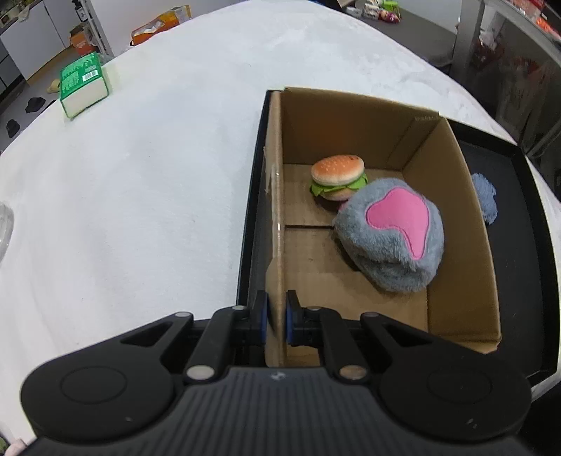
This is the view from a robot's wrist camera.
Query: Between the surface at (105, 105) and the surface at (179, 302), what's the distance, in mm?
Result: 354
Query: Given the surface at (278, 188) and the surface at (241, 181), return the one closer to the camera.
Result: surface at (278, 188)
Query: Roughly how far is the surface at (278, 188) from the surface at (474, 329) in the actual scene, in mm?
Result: 156
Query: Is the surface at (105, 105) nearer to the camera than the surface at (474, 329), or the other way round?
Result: surface at (474, 329)
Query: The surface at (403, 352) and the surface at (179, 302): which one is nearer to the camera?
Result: surface at (403, 352)
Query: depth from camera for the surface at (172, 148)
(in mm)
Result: 272
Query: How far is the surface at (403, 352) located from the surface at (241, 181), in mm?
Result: 216
